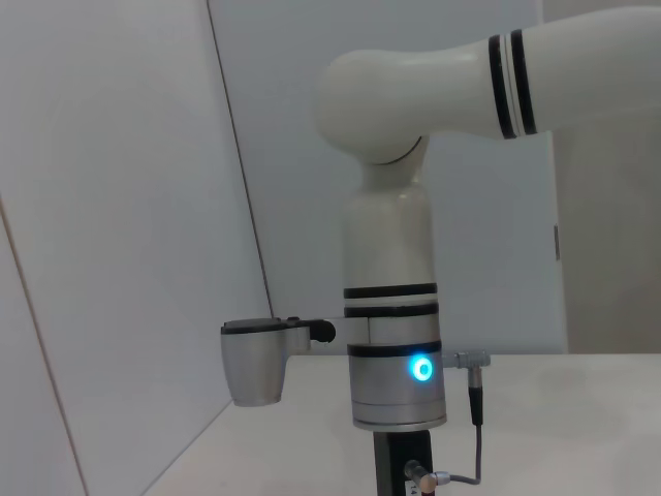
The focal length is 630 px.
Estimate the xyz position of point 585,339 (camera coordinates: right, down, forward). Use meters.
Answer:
(0.602, 0.205, 1.462)

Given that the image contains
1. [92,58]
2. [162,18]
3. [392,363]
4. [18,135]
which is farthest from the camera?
[162,18]

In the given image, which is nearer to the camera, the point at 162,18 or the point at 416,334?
the point at 416,334

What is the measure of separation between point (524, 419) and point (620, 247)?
2.843 ft

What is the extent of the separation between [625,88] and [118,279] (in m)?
0.456

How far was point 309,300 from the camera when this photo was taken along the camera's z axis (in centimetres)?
86.8

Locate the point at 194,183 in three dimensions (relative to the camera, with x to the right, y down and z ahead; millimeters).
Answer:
(-149, -78, 725)

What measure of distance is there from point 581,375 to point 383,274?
42.2 centimetres

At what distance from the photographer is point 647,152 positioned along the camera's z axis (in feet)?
4.260

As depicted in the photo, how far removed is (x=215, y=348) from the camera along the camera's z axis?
75.6 cm

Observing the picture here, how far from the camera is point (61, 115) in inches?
21.26

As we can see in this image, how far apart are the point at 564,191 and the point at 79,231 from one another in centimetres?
110.7

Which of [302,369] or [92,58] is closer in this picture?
[92,58]

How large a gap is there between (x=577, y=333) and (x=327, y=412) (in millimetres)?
937

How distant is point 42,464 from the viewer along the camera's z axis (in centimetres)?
51.0

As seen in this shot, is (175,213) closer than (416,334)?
No

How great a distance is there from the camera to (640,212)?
133.9 cm

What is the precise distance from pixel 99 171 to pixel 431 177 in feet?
1.251

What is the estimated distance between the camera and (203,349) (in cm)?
73.2

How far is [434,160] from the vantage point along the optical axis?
0.755m

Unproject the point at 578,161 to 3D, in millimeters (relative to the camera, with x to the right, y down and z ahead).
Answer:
(540, -189, 1344)

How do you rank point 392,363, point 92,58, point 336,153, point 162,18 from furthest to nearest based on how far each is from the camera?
point 336,153, point 162,18, point 92,58, point 392,363

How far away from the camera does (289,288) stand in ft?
2.857
